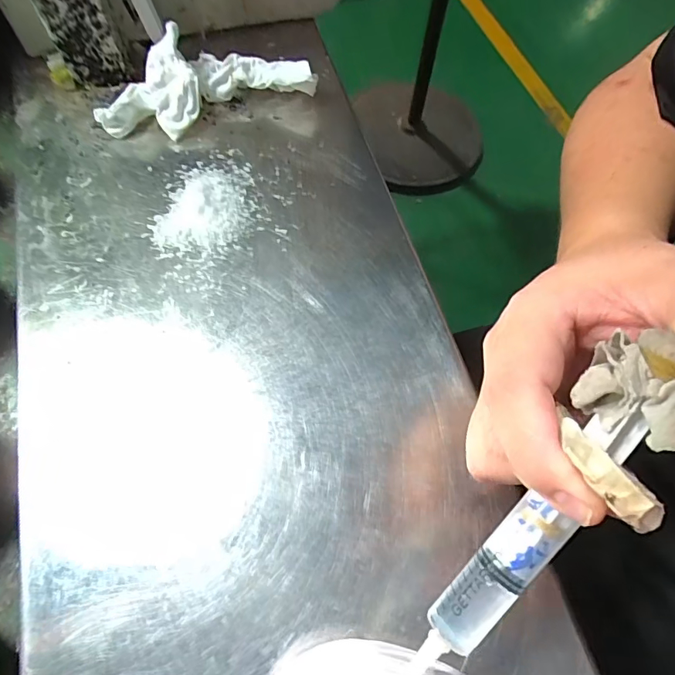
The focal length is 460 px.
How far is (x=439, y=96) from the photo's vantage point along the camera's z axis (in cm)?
114.2

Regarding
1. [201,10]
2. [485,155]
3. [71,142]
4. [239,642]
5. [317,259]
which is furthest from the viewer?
[485,155]

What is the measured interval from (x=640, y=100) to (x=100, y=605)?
1.282ft

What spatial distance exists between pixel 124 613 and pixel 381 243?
23.4 cm

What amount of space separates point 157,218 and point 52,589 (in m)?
0.207

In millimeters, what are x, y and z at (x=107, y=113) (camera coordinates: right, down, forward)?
(-151, -147, 302)

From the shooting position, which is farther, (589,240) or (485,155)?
(485,155)

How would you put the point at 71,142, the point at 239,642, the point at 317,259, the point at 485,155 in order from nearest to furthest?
the point at 239,642
the point at 317,259
the point at 71,142
the point at 485,155

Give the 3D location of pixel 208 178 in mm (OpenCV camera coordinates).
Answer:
(-84, -104, 303)

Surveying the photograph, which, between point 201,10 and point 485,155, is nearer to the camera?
point 201,10

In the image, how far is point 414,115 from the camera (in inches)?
45.59

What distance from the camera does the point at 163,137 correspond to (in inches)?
12.70

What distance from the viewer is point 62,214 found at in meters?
0.289

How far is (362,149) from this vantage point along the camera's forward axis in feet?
1.075

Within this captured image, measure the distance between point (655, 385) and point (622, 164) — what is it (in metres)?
0.166

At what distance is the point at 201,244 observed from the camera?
11.14 inches

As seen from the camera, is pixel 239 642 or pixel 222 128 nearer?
pixel 239 642

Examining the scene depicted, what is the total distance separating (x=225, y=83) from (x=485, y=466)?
0.995 feet

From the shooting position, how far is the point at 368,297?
27.5cm

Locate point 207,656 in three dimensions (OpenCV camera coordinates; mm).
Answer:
(-56, 136, 197)

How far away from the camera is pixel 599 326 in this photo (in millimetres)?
159

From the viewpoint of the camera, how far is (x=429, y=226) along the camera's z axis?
3.756ft

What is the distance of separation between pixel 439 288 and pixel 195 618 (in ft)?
3.334
